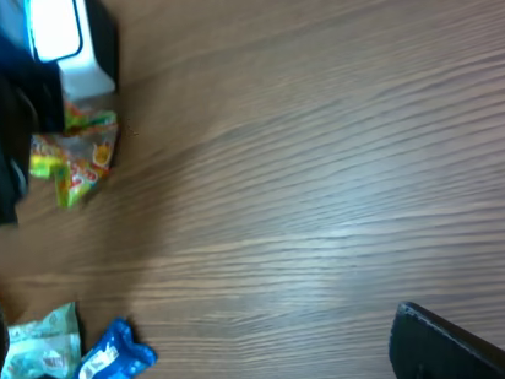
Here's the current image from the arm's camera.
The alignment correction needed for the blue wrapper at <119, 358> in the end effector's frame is 3.2 inches left and 10.5 inches down.
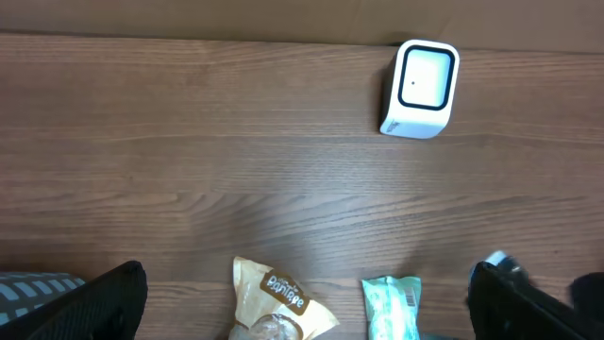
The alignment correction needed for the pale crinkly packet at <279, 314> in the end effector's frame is 1.2 inches left and 10.1 inches down.
